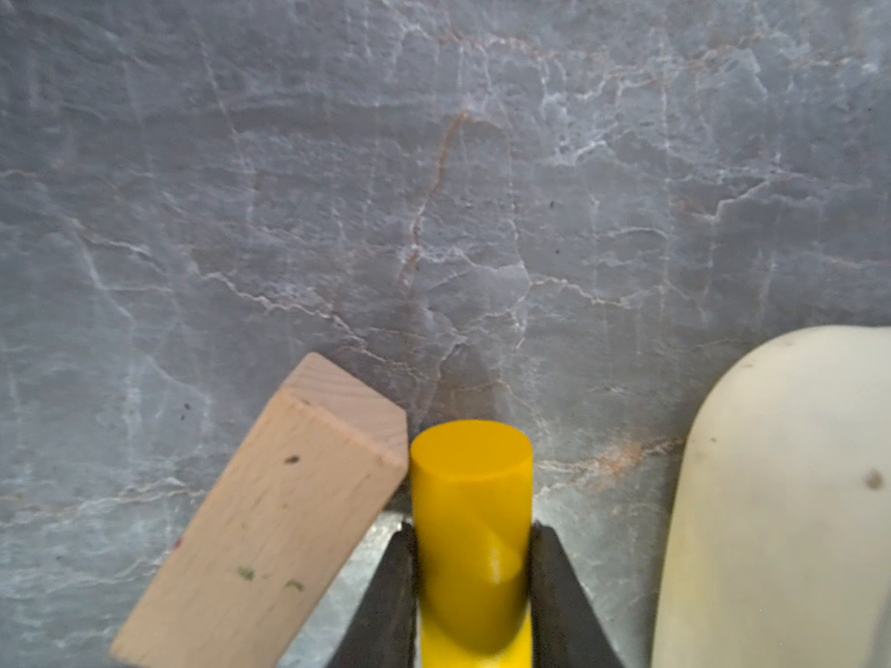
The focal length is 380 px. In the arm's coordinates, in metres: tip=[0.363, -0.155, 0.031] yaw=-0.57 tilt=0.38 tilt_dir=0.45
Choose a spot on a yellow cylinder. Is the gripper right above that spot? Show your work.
Yellow cylinder: pixel (472, 460)
Going straight down, the gripper lands at: (463, 552)
Gap right in the picture ≈ 0.000 m
Gap up in the picture ≈ 0.027 m
Picture right, in the arm's axes = (cos(yaw), sin(yaw)) = (cos(-0.57), sin(-0.57)) = (0.842, -0.540)
Picture up, in the arm's axes = (-sin(yaw), cos(yaw)) = (0.540, 0.842)
Move = gap right × picture right + gap up × picture up = 0.000 × (0.842, -0.540) + 0.027 × (0.540, 0.842) = (0.015, 0.023) m
New position = tip + move = (0.363, -0.155) + (0.015, 0.023) = (0.378, -0.132) m
Length of the move = √(0.015² + 0.023²) = 0.027 m
Lined up (within 0.02 m)? 0.027 ≥ 0.02, so no
